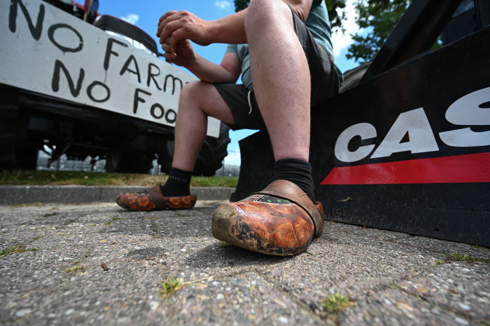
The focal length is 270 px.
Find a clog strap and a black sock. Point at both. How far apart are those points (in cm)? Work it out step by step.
Clog strap: pixel (297, 199), depth ~ 54.8 cm
Black sock: pixel (295, 174), depth ~ 59.3 cm
Gap across the image ~ 4.9 cm
Depth gap = 59.3 - 54.8 = 4.5 cm
Straight-line distance = sqrt(gap across the image**2 + depth gap**2) = sqrt(4.9**2 + 4.5**2) = 6.7 cm
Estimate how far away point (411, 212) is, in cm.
67.9
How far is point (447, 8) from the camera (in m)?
0.847
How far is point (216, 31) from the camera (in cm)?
75.1
